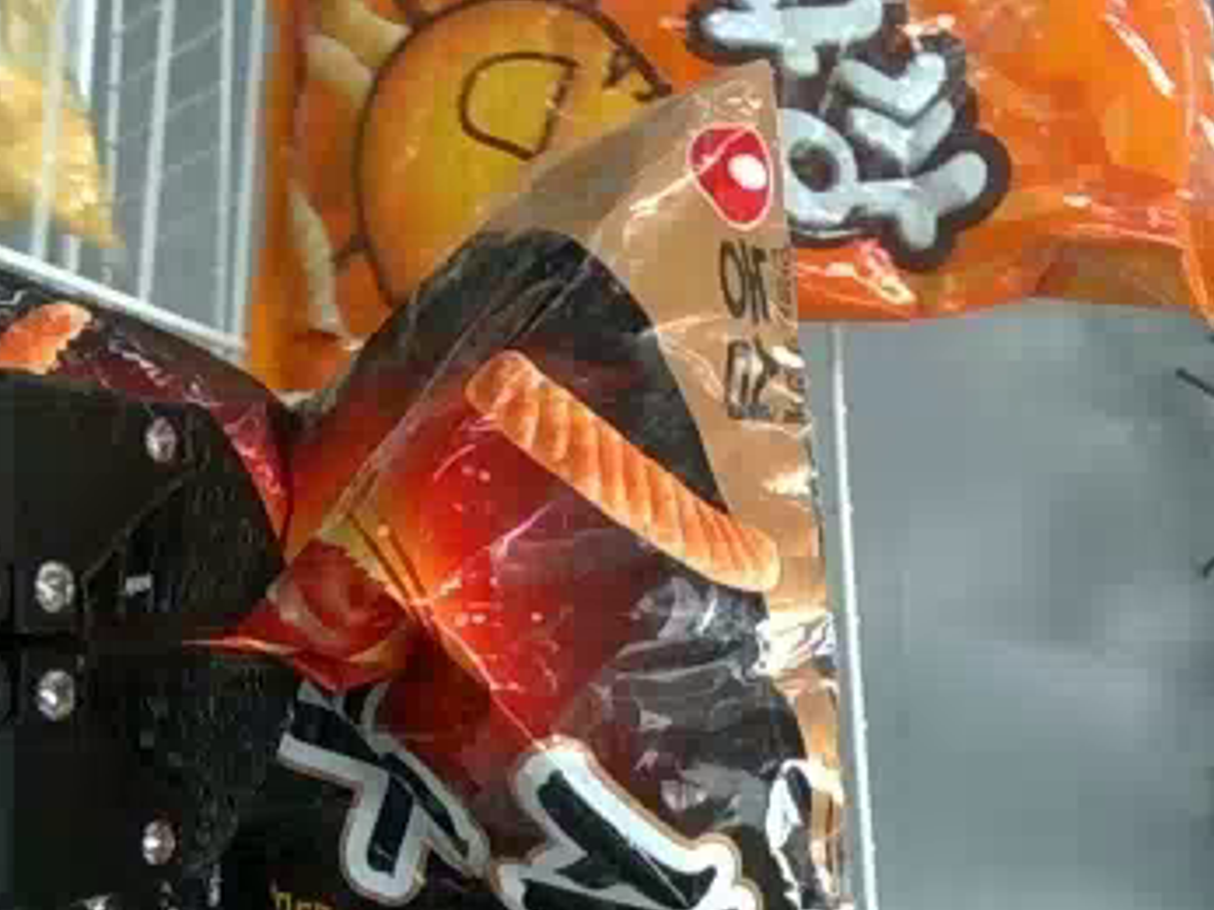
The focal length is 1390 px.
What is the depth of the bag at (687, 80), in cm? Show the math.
Physical size ≈ 21.5 cm
Edges: (270, 111), (1212, 42)
Size in the image = sqrt((1212 - 270)^2 + (111 - 42)^2) = 945 px
Distance from the camera = focal length * physical size / size in the image = 1390 * 21.5 / 945 = 31.6 cm
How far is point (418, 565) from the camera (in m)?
0.17
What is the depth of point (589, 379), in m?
0.17
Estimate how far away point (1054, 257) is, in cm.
28.5
